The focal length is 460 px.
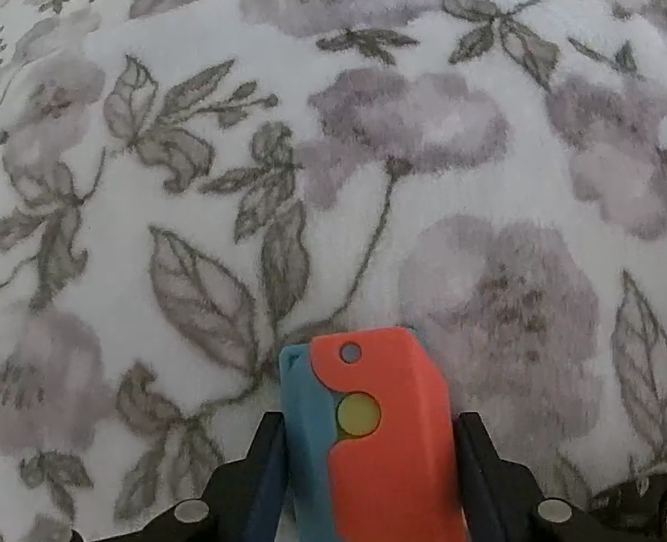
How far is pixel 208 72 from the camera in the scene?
16.8 cm

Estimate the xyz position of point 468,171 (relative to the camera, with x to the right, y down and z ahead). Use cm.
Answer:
(4.3, -3.3, 14.3)

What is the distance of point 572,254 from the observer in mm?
131

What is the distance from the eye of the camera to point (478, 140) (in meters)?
0.15

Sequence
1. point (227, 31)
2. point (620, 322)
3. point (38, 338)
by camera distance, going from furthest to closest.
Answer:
point (227, 31)
point (38, 338)
point (620, 322)

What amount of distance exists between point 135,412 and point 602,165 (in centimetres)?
17.7

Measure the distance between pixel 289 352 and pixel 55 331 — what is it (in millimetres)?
92

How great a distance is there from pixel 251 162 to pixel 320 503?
10.9 centimetres

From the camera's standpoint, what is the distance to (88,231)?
154mm

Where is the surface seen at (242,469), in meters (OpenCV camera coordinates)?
(-0.020, 0.042, 0.091)

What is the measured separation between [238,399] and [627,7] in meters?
0.23

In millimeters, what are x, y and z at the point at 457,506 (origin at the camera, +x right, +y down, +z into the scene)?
(29, 57, 98)

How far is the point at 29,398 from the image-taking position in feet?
0.45

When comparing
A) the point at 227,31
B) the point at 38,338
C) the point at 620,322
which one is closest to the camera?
the point at 620,322

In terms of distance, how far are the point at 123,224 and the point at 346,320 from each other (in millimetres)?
87

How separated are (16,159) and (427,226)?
0.603 ft

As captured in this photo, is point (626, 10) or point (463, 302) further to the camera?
point (626, 10)

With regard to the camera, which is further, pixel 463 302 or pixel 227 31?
pixel 227 31

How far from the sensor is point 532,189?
0.456ft

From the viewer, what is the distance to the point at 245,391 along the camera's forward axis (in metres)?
0.13

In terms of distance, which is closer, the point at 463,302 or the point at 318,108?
the point at 463,302

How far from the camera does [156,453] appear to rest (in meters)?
0.13

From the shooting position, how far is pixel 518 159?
0.14 meters
